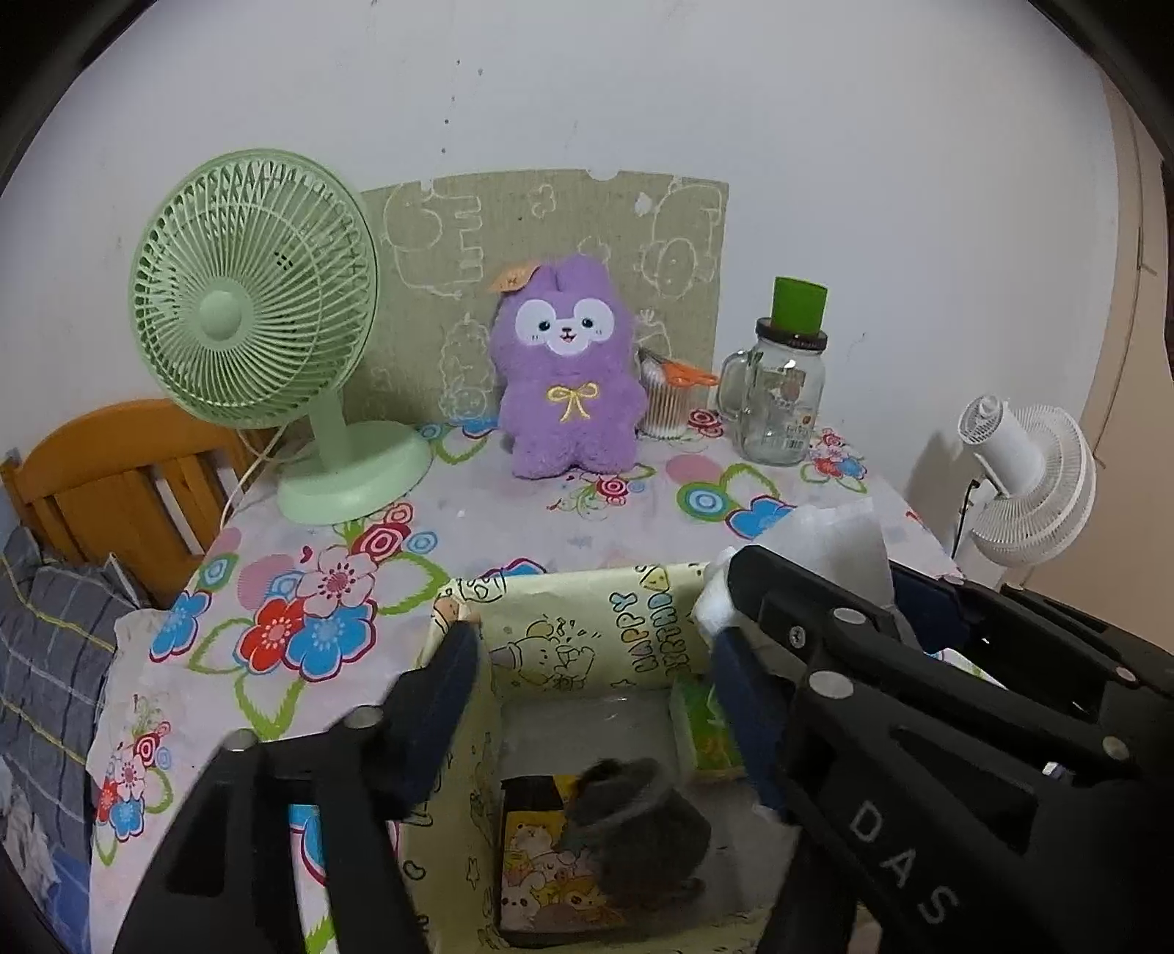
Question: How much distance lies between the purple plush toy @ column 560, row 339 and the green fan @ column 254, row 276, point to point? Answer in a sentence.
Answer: The distance of the purple plush toy @ column 560, row 339 from the green fan @ column 254, row 276 is about 25.9 cm.

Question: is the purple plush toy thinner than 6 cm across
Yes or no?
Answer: No

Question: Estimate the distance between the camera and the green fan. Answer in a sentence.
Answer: The green fan appears at a camera distance of 19.1 cm.

